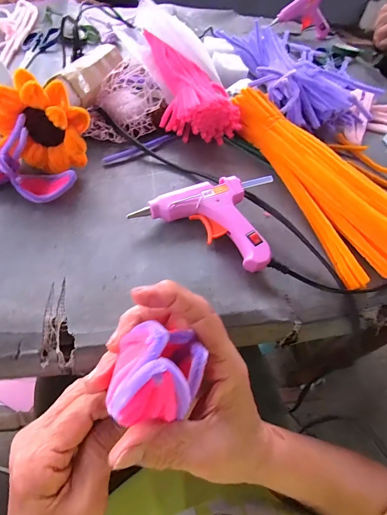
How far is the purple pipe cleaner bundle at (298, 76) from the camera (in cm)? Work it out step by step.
Edge pixels: (214, 33), (368, 119)
Physical size: about 29.6 cm
Size in the image = sqrt((368 - 214)^2 + (119 - 33)^2) = 176 px
Focal length: about 300 px
Distance = focal length * physical size / size in the image = 300 * 29.6 / 176 = 50.5 cm
